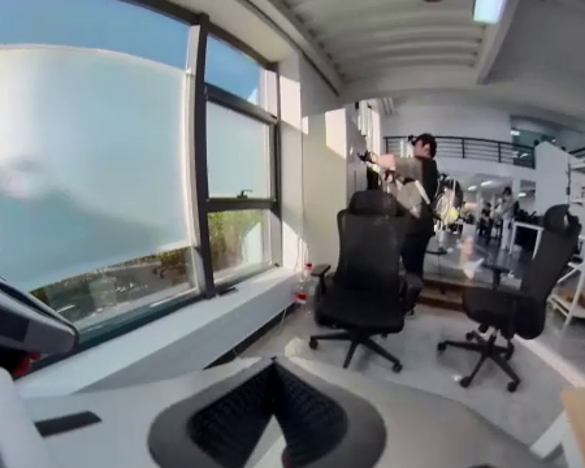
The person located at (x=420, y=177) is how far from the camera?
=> 147.9 cm.
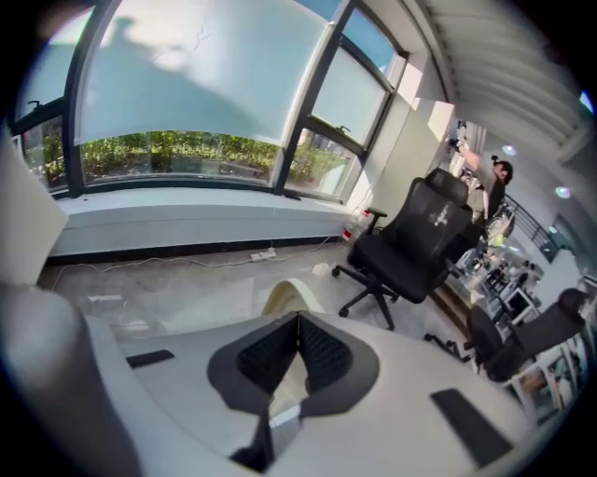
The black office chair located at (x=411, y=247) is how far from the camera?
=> 84.8 cm.
